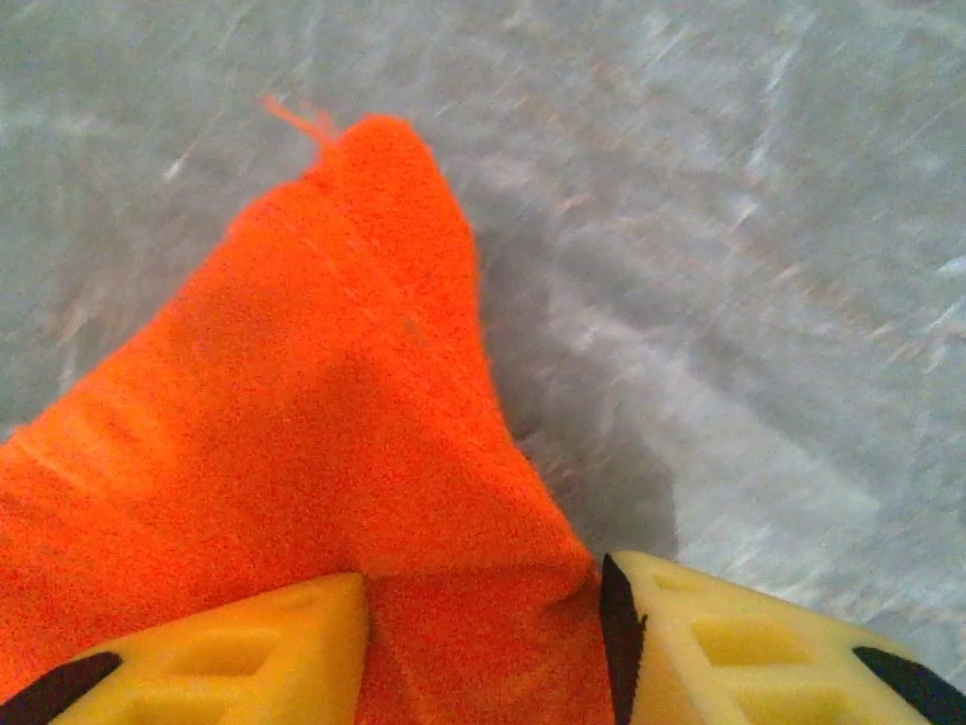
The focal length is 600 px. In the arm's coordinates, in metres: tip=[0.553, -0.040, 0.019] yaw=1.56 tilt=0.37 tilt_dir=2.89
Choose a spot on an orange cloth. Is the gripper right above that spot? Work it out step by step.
Orange cloth: at (299, 426)
Where the gripper would land: (483, 583)
Gap right in the image ≈ -0.027 m
Gap up in the image ≈ 0.026 m
Image right, in the arm's axes = (cos(yaw), sin(yaw)) = (cos(1.56), sin(1.56)) = (0.011, 1.000)
Image up, in the arm's axes = (-sin(yaw), cos(yaw)) = (-1.000, 0.011)
Move = gap right × image right + gap up × image up = -0.027 × (0.011, 1.000) + 0.026 × (-1.000, 0.011) = (-0.026, -0.027) m
New position = tip + move = (0.553, -0.040) + (-0.026, -0.027) = (0.527, -0.067) m
Distance to move = √((-0.026)² + (-0.027)²) = 0.037 m
Lined up (within 0.02 m)? 0.037 ≥ 0.02, so no
